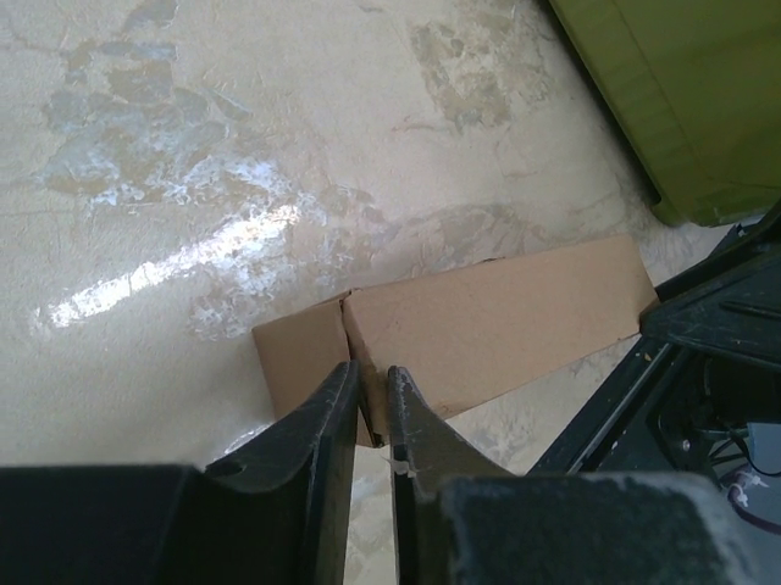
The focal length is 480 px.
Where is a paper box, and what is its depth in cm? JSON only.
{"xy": [500, 319], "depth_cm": 18.7}
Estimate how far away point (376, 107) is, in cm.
29.1
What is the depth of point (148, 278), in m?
0.21
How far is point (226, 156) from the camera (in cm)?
23.5
